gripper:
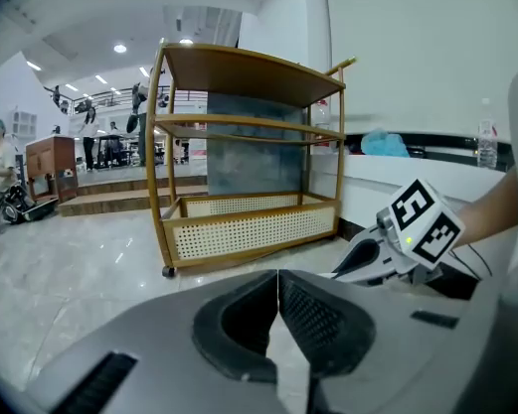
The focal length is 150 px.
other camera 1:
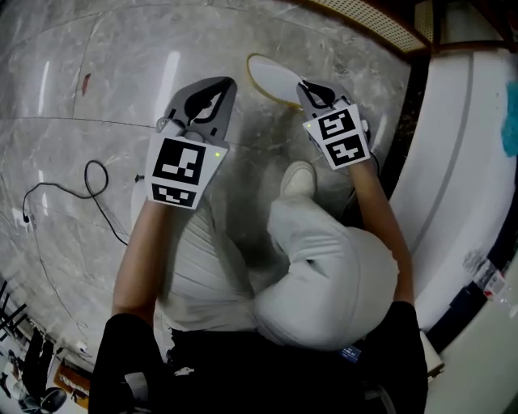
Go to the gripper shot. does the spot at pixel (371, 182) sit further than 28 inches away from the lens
No.
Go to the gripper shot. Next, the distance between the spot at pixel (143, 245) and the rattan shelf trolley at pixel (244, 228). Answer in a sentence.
The distance is about 20 inches.
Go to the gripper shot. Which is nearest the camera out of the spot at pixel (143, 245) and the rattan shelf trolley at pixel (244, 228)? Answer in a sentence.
The nearer one is the rattan shelf trolley at pixel (244, 228).
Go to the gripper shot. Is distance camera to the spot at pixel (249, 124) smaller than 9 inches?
No.
